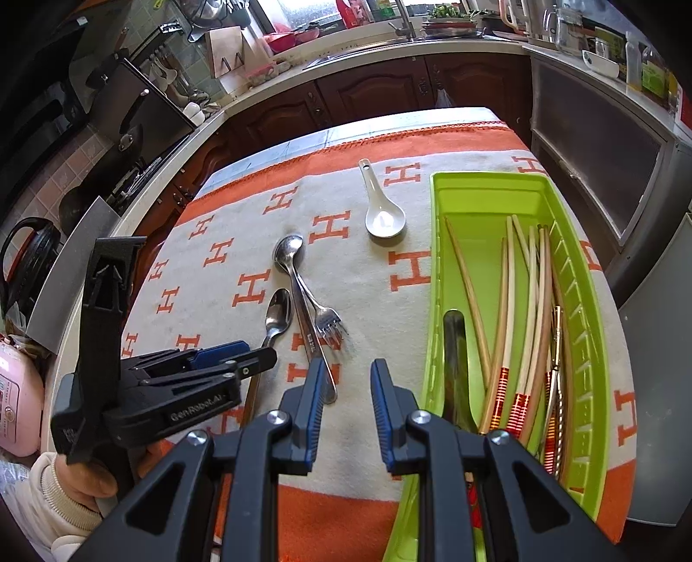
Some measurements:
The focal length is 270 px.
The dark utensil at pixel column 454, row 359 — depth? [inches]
5.4 in.
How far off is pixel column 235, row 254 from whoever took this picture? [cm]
32.2 cm.
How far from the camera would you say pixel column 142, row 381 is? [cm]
12.0 cm.
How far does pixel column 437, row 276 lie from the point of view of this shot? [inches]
6.7 in.
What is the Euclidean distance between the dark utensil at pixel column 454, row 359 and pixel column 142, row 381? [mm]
187 mm.
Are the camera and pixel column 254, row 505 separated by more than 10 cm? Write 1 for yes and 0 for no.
0
